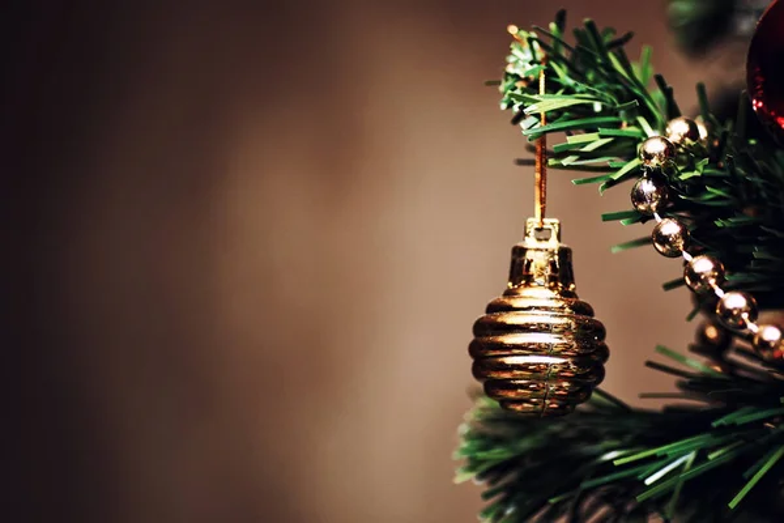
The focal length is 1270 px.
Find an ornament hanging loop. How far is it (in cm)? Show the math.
Pixel: (541, 166)
Opposite edges: (540, 226), (542, 60)
Apparent span = sqrt((542 - 540)**2 + (226 - 60)**2) = 166 px
Real span ~ 3.8 cm
Depth = focal length * real span / apparent span = 1270 * 3.8 / 166 = 29.1 cm
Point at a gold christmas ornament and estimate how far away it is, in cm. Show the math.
Pixel: (540, 324)
Opposite edges: (537, 413), (542, 76)
Apparent span = sqrt((542 - 537)**2 + (413 - 76)**2) = 337 px
Real span ~ 7.2 cm
Depth = focal length * real span / apparent span = 1270 * 7.2 / 337 = 27.1 cm
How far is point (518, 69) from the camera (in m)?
0.29
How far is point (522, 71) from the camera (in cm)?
28.8
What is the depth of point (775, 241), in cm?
27.0
